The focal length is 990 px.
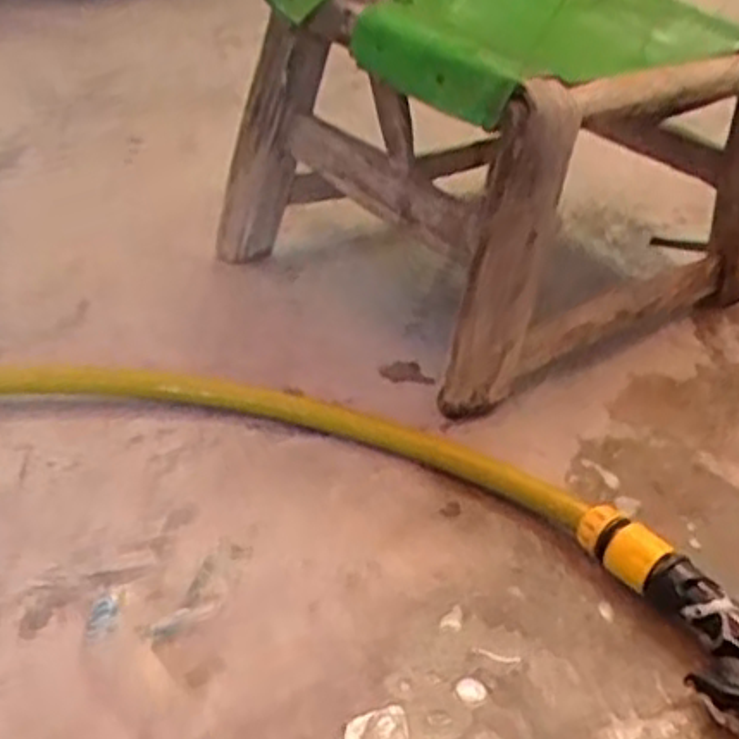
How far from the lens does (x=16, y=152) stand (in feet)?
3.42

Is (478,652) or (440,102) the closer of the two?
(478,652)

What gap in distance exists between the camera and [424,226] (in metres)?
0.72

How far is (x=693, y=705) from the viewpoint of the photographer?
0.53 m

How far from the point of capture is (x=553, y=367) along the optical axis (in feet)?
2.60

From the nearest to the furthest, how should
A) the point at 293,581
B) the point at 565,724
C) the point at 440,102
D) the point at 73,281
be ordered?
the point at 565,724
the point at 293,581
the point at 440,102
the point at 73,281

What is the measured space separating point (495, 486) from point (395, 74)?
0.953 feet

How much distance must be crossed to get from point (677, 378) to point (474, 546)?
0.993 ft

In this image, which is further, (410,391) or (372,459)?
(410,391)

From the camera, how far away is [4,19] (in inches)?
53.79

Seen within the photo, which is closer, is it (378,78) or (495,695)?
(495,695)

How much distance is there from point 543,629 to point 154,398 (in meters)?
0.31

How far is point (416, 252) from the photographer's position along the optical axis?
36.21 inches

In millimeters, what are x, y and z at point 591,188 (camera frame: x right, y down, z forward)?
(234, -190, 1051)

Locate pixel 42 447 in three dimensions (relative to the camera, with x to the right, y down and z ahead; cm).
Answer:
(-21.6, 5.1, 64.4)

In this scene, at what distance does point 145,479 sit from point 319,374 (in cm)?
16.8

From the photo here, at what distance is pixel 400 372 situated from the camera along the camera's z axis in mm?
772

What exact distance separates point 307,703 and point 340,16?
0.47m

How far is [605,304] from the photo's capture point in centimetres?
77.8

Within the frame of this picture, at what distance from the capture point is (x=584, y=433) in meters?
0.73

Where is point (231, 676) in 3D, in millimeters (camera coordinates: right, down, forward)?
(-72, 160, 509)

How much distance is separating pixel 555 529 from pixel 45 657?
0.32m

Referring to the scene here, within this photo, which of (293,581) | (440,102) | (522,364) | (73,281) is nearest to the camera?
(293,581)
